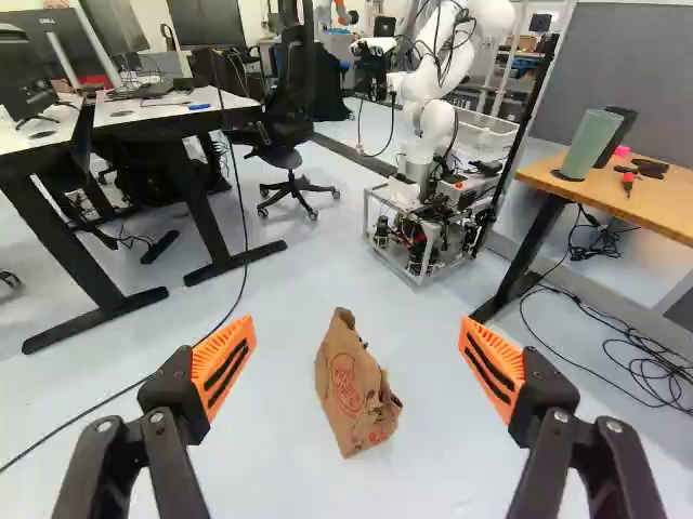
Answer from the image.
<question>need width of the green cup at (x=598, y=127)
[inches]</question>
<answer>3.1 inches.</answer>
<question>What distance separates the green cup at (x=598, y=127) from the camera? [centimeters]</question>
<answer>64.1 centimeters.</answer>
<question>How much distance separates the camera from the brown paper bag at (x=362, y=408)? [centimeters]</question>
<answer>76.7 centimeters.</answer>
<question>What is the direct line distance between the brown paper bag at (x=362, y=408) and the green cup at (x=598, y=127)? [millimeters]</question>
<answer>986 millimeters.</answer>
